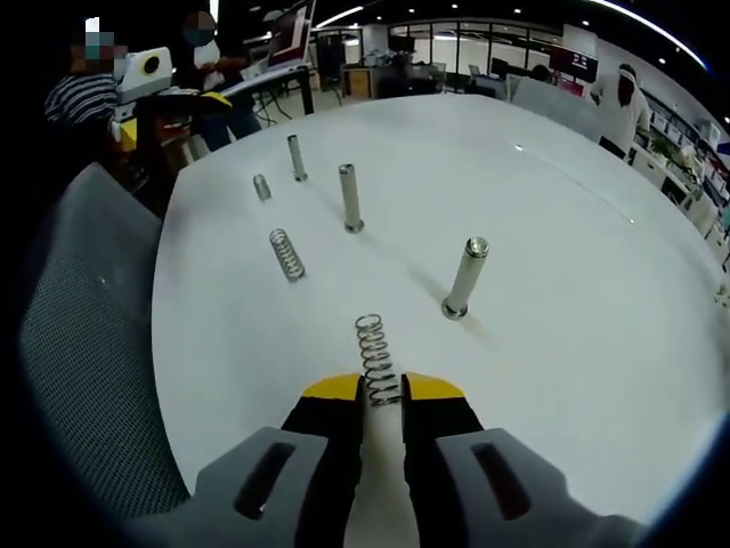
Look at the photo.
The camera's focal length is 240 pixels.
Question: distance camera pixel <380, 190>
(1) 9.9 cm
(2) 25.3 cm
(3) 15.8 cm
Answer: (2)

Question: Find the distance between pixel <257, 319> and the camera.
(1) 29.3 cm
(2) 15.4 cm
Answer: (2)

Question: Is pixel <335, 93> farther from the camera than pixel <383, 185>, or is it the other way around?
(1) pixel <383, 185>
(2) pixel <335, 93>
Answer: (2)

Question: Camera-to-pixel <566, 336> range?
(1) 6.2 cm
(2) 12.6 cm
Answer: (2)

